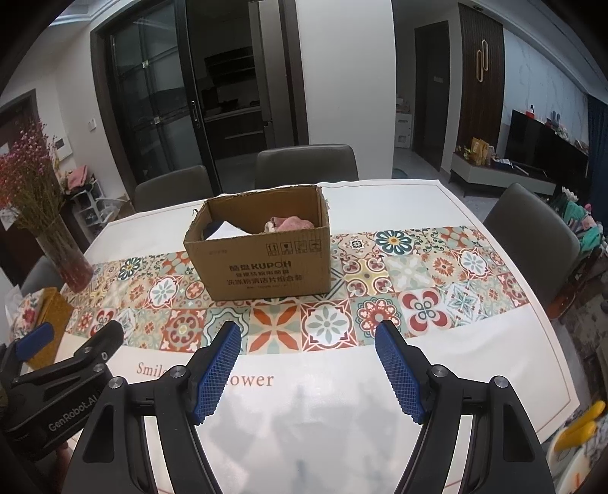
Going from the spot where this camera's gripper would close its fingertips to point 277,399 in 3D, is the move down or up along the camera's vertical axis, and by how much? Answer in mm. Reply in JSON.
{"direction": "down", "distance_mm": 166}

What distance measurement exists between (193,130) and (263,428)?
71.65 inches

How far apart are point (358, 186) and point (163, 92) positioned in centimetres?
159.1

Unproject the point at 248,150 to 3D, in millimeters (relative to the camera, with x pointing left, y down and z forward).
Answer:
(908, -1730, 3268)

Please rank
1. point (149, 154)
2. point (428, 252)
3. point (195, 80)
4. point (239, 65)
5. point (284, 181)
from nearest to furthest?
point (428, 252) < point (284, 181) < point (195, 80) < point (149, 154) < point (239, 65)

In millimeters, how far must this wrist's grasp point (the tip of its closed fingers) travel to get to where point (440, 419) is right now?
87

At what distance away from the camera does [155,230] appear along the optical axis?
68.2 centimetres

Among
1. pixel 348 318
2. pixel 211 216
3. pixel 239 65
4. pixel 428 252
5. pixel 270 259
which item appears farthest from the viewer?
pixel 239 65

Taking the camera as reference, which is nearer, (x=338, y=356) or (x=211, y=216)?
(x=338, y=356)

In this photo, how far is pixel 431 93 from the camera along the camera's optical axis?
2394mm

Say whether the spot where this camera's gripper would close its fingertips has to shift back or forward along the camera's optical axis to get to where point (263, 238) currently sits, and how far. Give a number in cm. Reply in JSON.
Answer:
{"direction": "forward", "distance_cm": 20.7}

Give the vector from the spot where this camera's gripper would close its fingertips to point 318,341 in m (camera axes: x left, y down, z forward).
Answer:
(-0.017, 0.094, 0.241)

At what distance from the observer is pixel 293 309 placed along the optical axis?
1.378 feet

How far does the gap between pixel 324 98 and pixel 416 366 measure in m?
1.55

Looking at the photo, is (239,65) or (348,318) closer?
(348,318)

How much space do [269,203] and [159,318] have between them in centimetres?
34.1

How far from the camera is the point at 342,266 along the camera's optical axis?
0.49m

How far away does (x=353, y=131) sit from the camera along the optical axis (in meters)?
1.37

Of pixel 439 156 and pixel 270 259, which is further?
pixel 439 156

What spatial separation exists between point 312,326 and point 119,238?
0.82 meters

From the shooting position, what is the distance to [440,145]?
8.094 feet

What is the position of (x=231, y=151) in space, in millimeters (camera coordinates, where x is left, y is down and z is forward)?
(1184, -1730, 3251)

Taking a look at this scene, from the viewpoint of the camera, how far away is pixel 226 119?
9.496 ft

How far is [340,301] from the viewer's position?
42.4 cm

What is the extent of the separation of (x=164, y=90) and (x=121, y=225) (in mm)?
1151

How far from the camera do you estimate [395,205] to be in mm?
650

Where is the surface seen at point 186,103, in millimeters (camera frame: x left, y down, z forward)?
(861, -1126, 1225)
